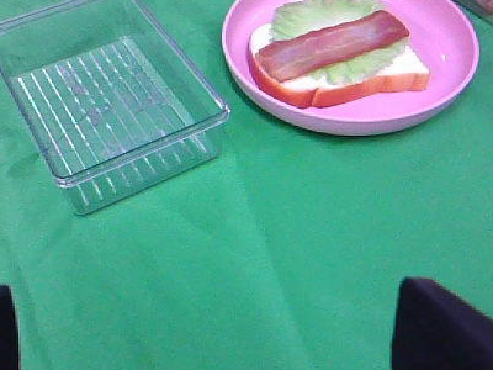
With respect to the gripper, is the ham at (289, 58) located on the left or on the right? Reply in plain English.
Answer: The ham at (289, 58) is positioned to the gripper's right.
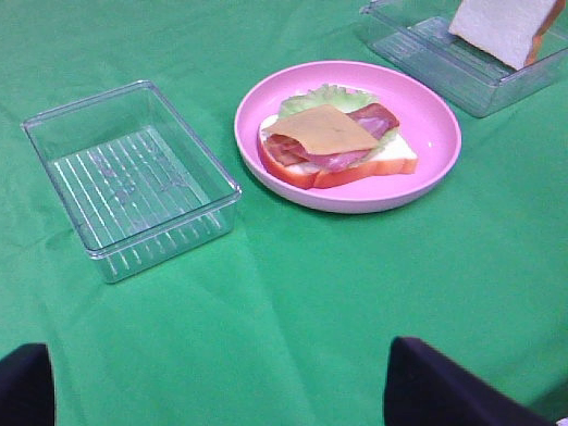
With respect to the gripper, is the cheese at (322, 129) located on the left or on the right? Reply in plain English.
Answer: The cheese at (322, 129) is positioned to the gripper's right.
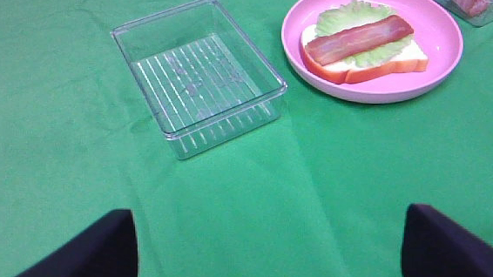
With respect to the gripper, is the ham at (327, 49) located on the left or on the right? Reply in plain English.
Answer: The ham at (327, 49) is positioned to the gripper's right.
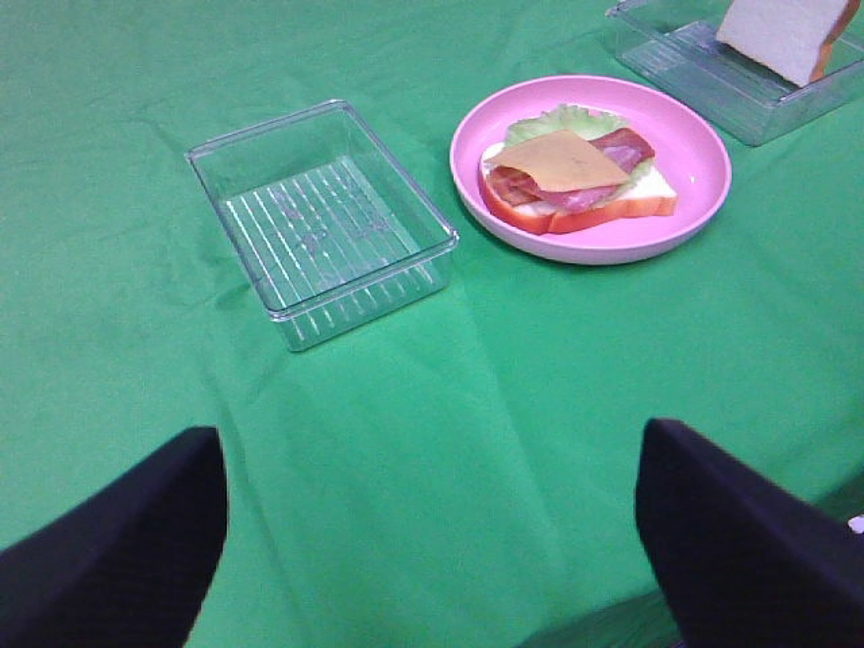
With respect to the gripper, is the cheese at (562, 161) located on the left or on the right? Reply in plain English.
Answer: The cheese at (562, 161) is positioned to the gripper's right.
